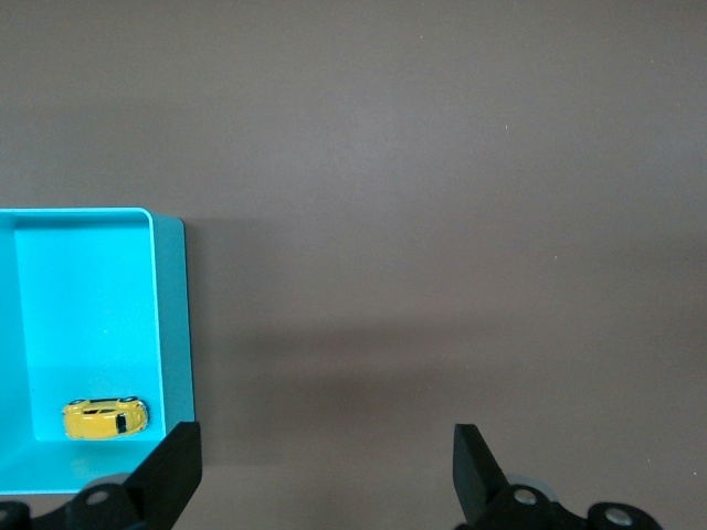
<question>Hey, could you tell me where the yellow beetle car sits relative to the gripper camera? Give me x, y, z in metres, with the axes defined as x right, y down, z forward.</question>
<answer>[-0.297, 0.179, 0.515]</answer>
